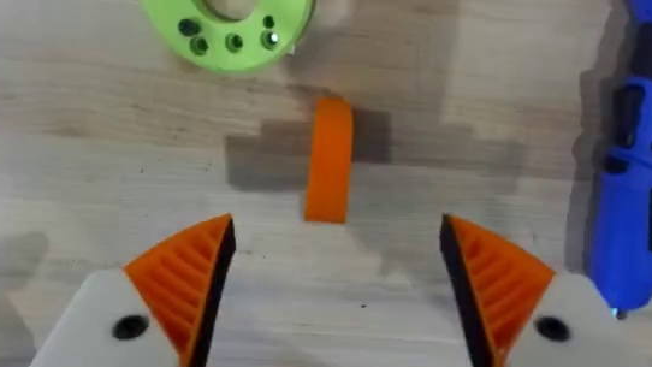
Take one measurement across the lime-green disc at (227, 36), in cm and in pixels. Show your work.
True size ≈ 7.2 cm
Opposite edges: (163, 36), (300, 36)
Size in pixels = 300 - 163 = 137 px
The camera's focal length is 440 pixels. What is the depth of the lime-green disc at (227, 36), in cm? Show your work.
Distance from the camera = focal length · true size / size in pixels = 440 · 7.2 / 137 = 23.1 cm
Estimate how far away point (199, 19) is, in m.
0.228
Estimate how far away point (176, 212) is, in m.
0.299
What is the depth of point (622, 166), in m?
0.252
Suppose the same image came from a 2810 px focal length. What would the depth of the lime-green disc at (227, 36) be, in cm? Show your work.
Distance from the camera = focal length · true size / size in pixels = 2810 · 7.2 / 137 = 147.7 cm
